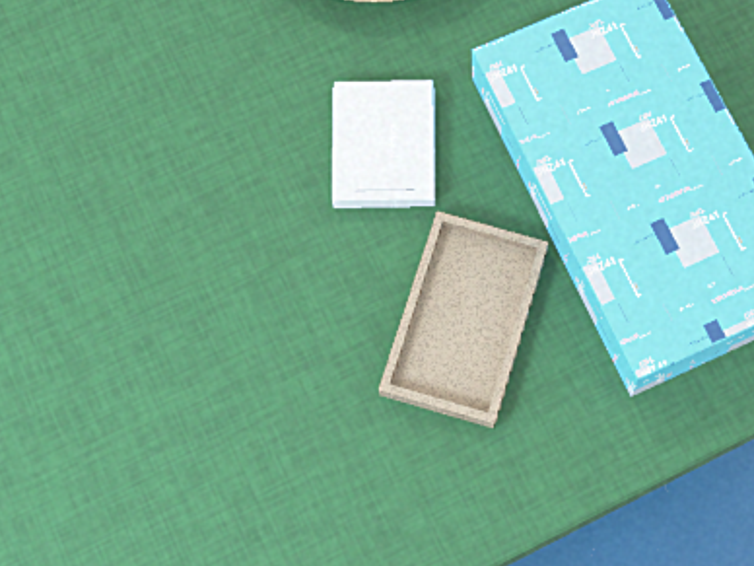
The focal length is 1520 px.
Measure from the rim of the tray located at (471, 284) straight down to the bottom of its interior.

0.9 cm

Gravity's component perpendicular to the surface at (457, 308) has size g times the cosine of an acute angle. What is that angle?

0°

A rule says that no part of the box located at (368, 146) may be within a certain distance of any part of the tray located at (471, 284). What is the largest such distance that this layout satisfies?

0.8 cm

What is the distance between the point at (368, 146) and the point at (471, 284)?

10.5 cm

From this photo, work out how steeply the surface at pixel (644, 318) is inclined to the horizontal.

0°

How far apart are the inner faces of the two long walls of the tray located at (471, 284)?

5.9 cm

